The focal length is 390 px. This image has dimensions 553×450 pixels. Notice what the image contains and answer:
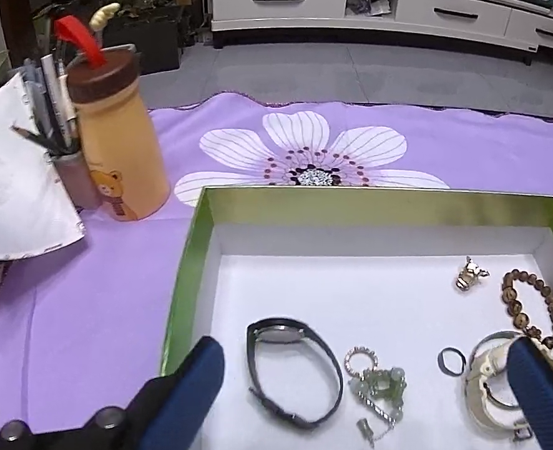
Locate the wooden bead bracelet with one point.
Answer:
[536, 304]

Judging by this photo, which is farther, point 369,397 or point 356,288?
point 356,288

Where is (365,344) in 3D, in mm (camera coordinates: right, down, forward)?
(58, 81, 246)

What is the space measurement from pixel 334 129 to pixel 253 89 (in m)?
1.07

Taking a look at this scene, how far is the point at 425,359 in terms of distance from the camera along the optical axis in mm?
233

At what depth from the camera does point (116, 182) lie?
0.31 meters

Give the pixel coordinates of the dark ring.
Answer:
(450, 361)

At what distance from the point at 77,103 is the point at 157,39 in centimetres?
142.5

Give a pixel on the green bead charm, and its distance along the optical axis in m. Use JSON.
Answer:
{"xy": [377, 390], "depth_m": 0.219}

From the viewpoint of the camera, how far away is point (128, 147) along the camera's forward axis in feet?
0.96

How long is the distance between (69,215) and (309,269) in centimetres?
21.3

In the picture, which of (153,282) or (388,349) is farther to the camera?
(153,282)

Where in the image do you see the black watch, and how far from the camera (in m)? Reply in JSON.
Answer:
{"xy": [293, 374], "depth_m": 0.236}

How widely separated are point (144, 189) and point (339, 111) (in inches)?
9.80

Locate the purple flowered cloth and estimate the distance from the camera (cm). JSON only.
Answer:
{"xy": [71, 312], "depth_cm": 27.3}

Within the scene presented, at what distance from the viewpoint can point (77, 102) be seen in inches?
10.04

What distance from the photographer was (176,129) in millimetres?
426

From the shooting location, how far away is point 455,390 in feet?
0.71

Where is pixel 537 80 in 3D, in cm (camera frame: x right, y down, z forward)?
(129.2, -76.7, 152.9)

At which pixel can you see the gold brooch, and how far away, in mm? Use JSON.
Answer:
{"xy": [472, 273], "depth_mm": 263}

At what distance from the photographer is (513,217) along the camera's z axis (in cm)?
25.1

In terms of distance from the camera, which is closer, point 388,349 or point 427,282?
point 388,349

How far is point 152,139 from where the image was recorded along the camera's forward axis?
31.6 cm
